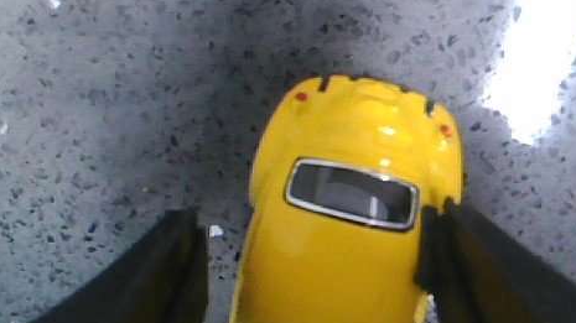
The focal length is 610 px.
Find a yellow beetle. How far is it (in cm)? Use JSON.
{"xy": [356, 152], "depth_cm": 12.1}
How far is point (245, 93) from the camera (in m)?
0.153
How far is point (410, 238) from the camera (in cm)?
11.7
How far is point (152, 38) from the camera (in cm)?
15.5
